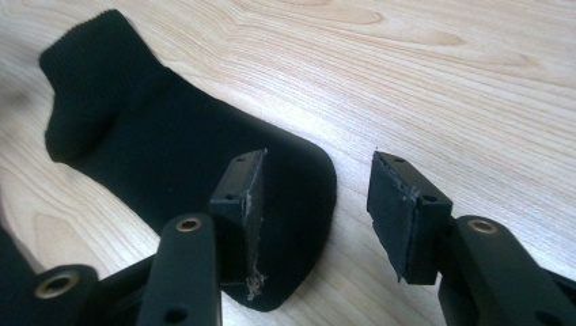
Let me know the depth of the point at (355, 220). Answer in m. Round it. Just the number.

0.14

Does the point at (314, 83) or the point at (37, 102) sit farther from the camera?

point at (37, 102)

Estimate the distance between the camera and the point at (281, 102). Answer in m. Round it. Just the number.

0.18

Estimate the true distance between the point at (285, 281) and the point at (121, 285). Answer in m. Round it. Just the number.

0.07

